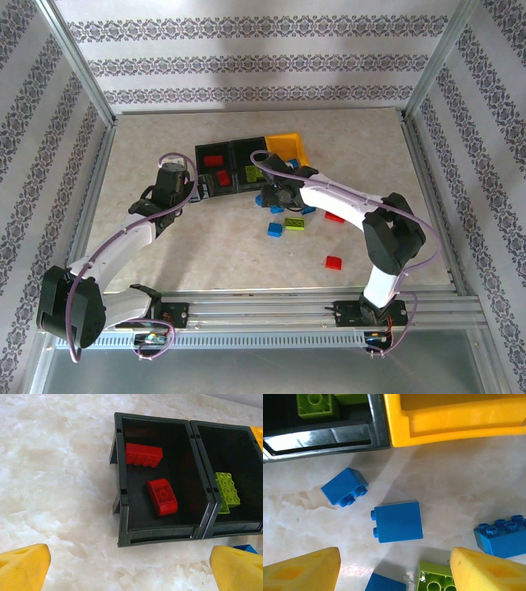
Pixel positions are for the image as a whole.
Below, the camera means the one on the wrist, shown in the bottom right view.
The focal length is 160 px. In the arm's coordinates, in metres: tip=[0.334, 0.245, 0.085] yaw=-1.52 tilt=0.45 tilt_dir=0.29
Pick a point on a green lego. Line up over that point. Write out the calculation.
Green lego: pixel (435, 580)
Going straight down, the gripper lands at: (401, 534)
Error right in the image ~ 0.031 m
Error up in the image ~ -0.046 m
Image right, in the arm's axes = (cos(yaw), sin(yaw)) = (cos(-1.52), sin(-1.52)) = (0.051, -0.999)
Image up, in the arm's axes = (-sin(yaw), cos(yaw)) = (0.999, 0.051)
Move = error right * image right + error up * image up = 0.031 * (0.051, -0.999) + (-0.046) * (0.999, 0.051) = (-0.044, -0.033) m
Goal = tip + move = (0.334, 0.245) + (-0.044, -0.033) = (0.290, 0.212) m
Length of the move = sqrt((-0.044)**2 + (-0.033)**2) = 0.055 m
Lined up to begin with (within 0.02 m)? 0.055 >= 0.02, so no
